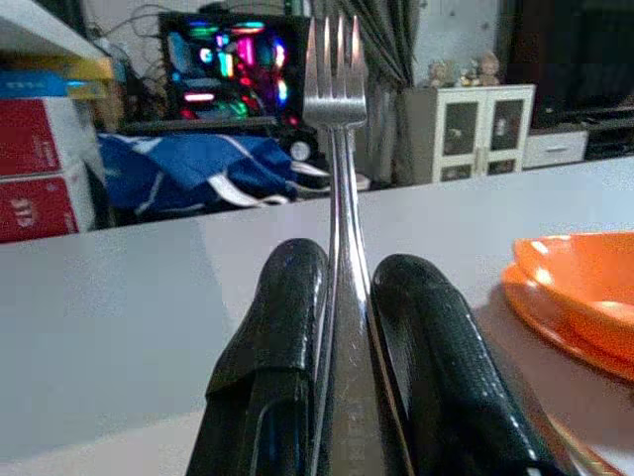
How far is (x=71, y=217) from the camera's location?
58.5cm

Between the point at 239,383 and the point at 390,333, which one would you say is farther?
the point at 390,333

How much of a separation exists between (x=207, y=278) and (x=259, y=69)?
2.775 feet

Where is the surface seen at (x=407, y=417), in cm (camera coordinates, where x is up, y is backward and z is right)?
(-3.1, -6.9, 1.5)

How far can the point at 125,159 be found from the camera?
680 mm

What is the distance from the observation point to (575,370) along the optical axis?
285mm

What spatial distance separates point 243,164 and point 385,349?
2.394 feet

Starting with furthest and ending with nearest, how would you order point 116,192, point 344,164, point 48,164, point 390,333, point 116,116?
point 116,116, point 116,192, point 48,164, point 344,164, point 390,333

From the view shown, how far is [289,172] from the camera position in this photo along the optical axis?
85.6cm

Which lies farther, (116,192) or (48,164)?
(116,192)

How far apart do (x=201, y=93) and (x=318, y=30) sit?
1.048 metres

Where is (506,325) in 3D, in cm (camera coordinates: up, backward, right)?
(-7.4, -33.4, 15.3)

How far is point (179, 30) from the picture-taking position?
998 mm

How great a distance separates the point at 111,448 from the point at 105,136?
59.5 centimetres

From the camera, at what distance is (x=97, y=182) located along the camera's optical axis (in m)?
0.761

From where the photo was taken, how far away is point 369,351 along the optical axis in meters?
0.083

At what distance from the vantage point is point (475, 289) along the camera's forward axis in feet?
1.286

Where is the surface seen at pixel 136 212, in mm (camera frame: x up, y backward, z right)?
(43, -704, -326)

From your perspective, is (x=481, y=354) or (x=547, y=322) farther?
(x=547, y=322)

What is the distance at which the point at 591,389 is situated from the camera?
0.882ft

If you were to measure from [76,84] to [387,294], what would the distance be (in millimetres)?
779

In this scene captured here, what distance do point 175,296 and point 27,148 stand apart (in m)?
0.333

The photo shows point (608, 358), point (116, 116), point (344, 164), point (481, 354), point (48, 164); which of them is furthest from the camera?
point (116, 116)
